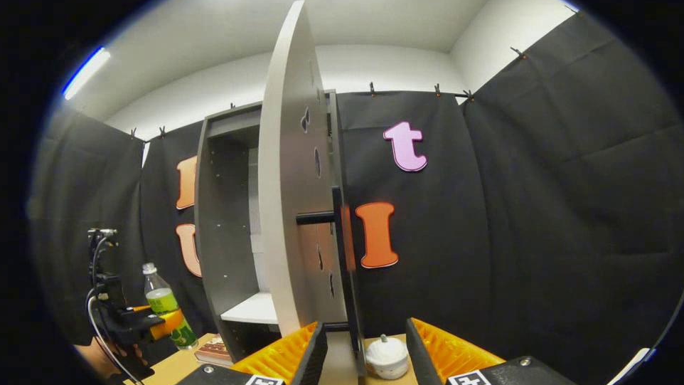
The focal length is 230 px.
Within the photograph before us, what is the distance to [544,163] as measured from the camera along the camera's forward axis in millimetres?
619

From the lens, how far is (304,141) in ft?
0.764

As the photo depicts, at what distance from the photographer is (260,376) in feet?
0.192

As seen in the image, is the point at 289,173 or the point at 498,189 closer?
the point at 289,173

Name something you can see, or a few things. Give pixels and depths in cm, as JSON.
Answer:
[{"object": "cabinet door", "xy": [293, 192], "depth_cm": 17.0}]

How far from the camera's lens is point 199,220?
1.631ft

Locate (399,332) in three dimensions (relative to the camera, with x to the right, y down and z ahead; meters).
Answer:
(0.236, 0.676, 0.778)

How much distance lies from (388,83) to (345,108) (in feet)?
1.189

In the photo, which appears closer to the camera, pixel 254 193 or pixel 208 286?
pixel 208 286

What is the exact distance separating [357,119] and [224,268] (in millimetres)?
858

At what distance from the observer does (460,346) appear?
7.5 cm

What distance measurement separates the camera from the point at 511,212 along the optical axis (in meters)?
0.800

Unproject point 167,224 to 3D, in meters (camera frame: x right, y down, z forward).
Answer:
(-0.807, 0.131, 0.810)

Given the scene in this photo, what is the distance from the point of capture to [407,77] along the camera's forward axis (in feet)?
3.800

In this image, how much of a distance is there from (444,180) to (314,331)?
92.7 centimetres

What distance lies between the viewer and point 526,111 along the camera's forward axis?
26.53 inches

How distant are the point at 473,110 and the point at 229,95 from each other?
1410 millimetres

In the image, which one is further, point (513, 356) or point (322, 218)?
point (513, 356)
